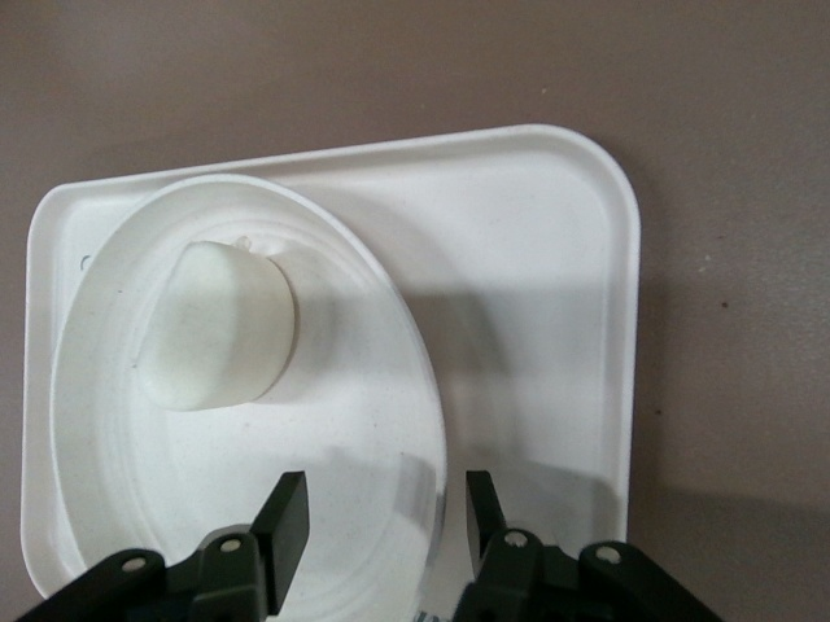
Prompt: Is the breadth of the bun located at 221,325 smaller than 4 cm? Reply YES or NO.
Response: NO.

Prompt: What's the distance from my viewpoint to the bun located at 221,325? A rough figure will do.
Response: 17 cm.

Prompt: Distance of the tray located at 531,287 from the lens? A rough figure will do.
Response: 17 cm.

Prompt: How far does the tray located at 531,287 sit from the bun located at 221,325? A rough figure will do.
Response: 11 cm.

